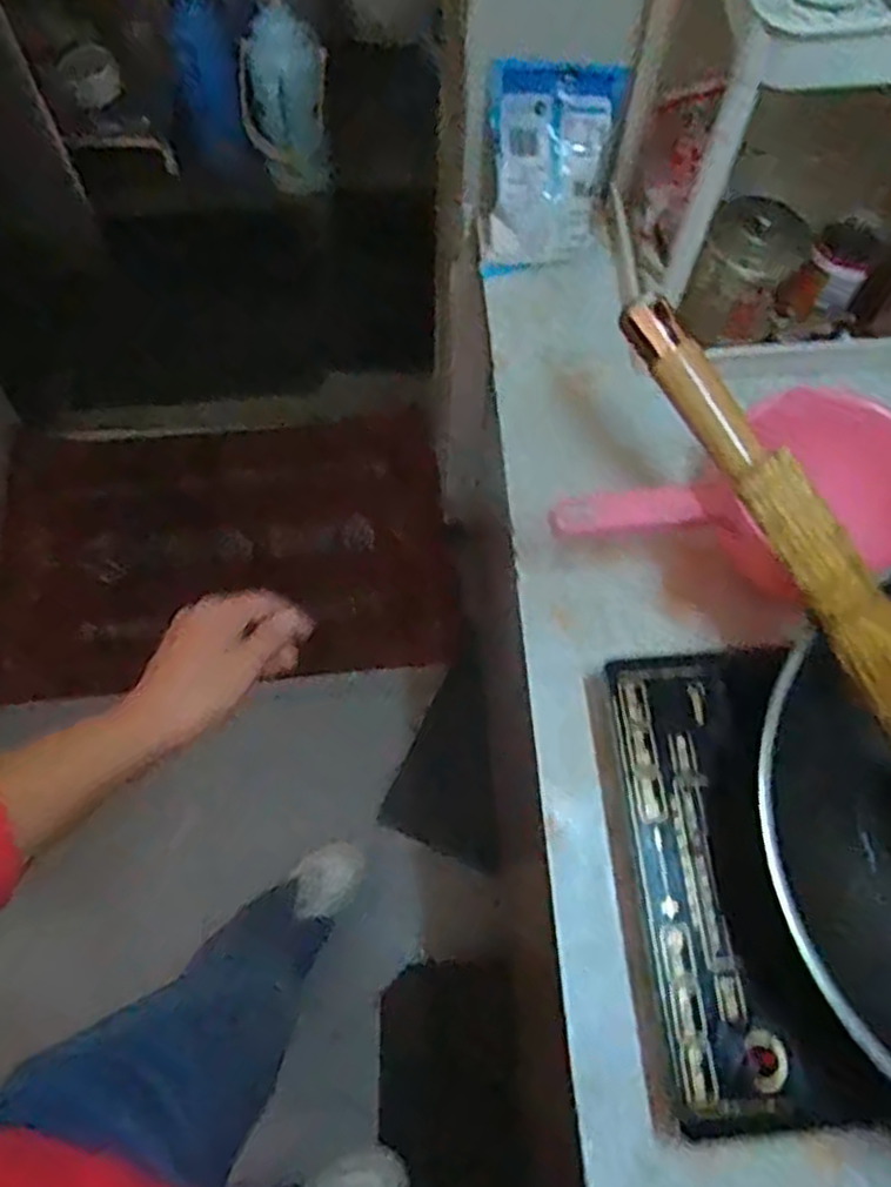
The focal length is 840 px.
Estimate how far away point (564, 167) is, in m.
0.70
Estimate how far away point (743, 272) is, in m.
0.62
